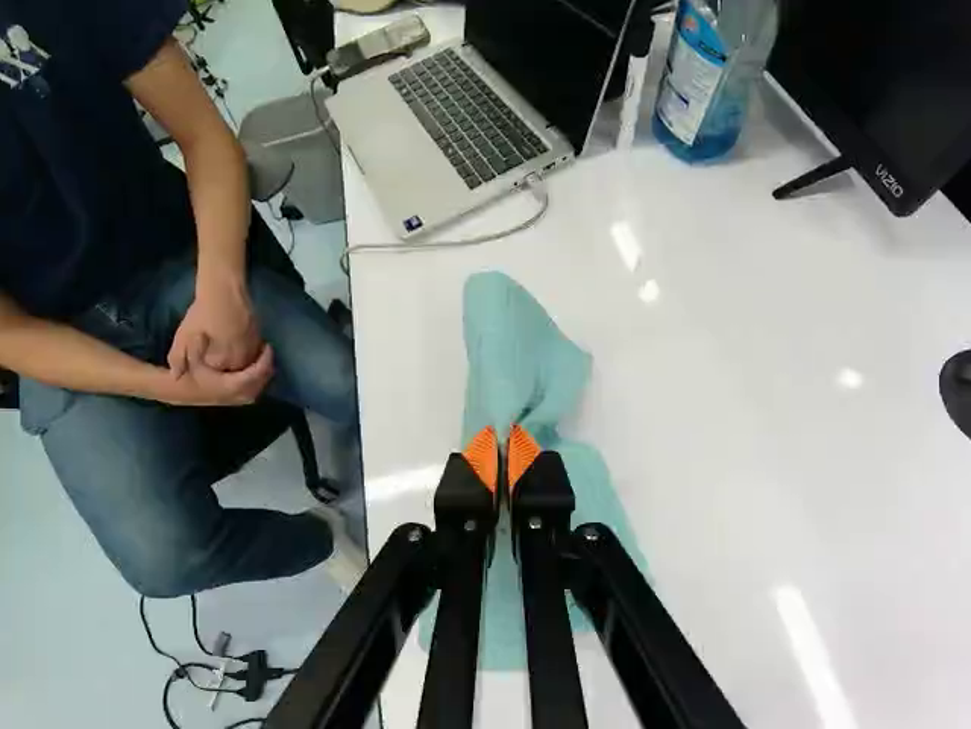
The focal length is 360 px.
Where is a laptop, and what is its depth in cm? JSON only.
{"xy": [463, 128], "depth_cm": 44.2}
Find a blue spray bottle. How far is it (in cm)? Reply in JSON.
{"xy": [712, 84], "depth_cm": 32.1}
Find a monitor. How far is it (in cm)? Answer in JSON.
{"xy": [895, 91], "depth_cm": 26.1}
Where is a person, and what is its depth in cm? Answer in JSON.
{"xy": [153, 381], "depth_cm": 48.3}
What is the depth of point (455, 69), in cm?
49.5
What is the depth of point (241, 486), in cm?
114.2
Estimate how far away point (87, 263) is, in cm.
48.4
